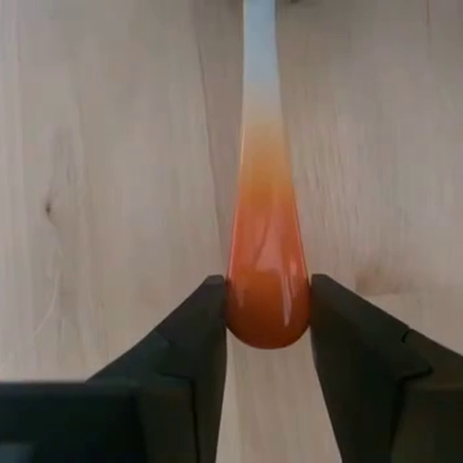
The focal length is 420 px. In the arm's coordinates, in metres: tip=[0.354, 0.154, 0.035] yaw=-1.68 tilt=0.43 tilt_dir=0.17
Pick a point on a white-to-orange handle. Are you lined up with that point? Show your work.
White-to-orange handle: pixel (261, 154)
Where the gripper would land: (265, 302)
Gap right in the picture ≈ -0.001 m
Gap up in the picture ≈ 0.039 m
Picture right, in the arm's axes = (cos(yaw), sin(yaw)) = (cos(-1.68), sin(-1.68)) = (-0.109, -0.994)
Picture up, in the arm's axes = (-sin(yaw), cos(yaw)) = (0.994, -0.109)
Move = gap right × picture right + gap up × picture up = -0.001 × (-0.109, -0.994) + 0.039 × (0.994, -0.109) = (0.039, -0.003) m
New position = tip + move = (0.354, 0.154) + (0.039, -0.003) = (0.393, 0.151) m
Length of the move = √(0.039² + (-0.003)²) = 0.039 m
Lined up (within 0.02 m)? 0.039 ≥ 0.02, so no
